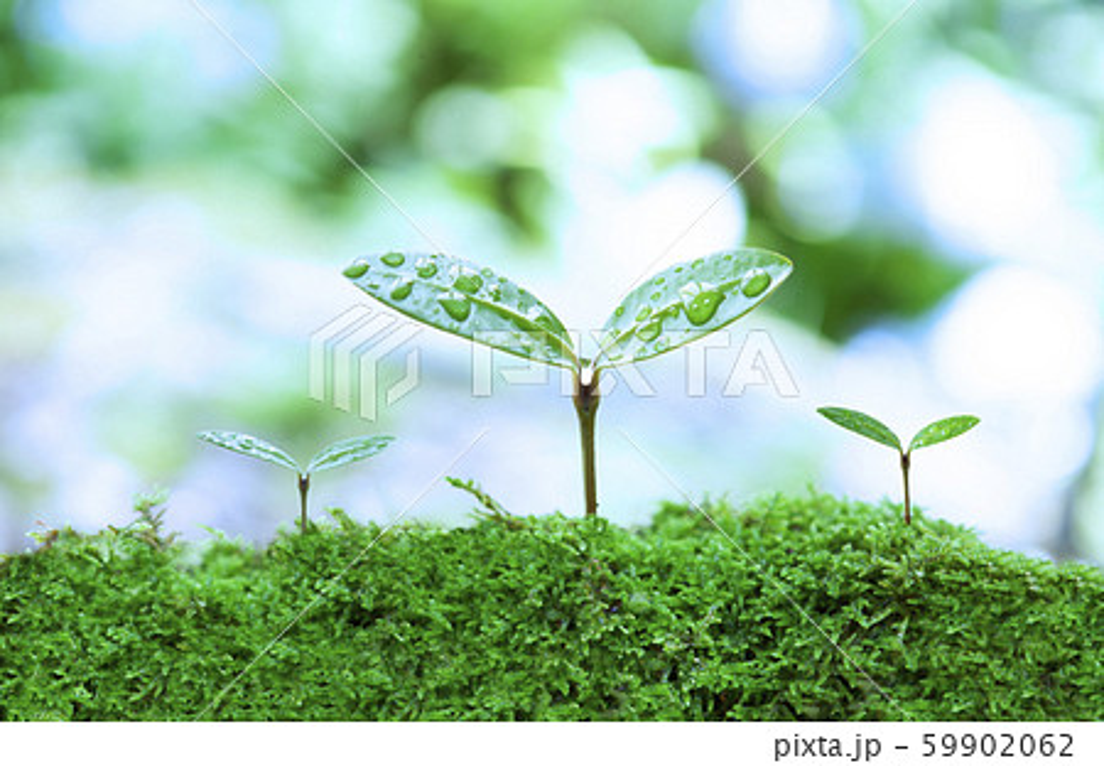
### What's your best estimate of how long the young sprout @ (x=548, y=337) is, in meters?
about 0.050 m

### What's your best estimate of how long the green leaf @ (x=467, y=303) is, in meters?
about 0.028 m

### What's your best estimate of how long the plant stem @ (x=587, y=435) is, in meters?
about 0.018 m

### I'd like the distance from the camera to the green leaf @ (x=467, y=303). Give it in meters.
about 0.168 m

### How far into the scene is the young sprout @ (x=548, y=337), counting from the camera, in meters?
about 0.170 m

